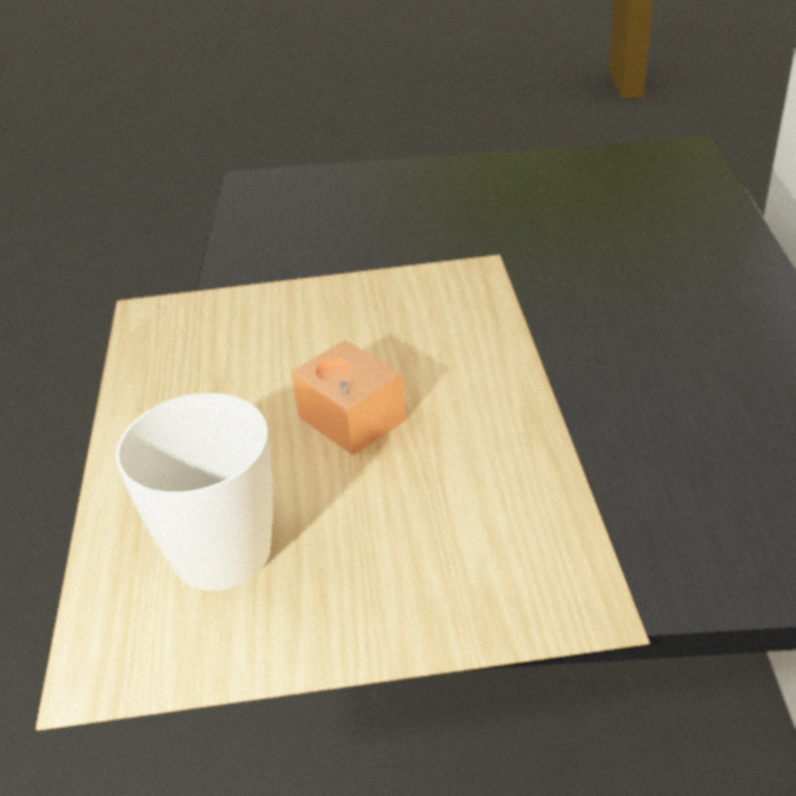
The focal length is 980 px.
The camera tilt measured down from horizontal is 39°.
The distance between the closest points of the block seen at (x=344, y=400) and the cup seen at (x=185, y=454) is 8.8 cm.
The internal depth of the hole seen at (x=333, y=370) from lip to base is 0.6 cm.
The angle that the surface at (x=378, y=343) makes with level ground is 0°.
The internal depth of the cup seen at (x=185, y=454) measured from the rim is 10.0 cm.
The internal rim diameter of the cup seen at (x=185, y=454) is 9.5 cm.
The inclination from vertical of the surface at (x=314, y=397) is 1°.
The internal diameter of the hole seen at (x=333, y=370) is 2.9 cm.
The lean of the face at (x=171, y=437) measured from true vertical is 5°.
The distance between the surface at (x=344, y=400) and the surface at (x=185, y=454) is 12.9 cm.
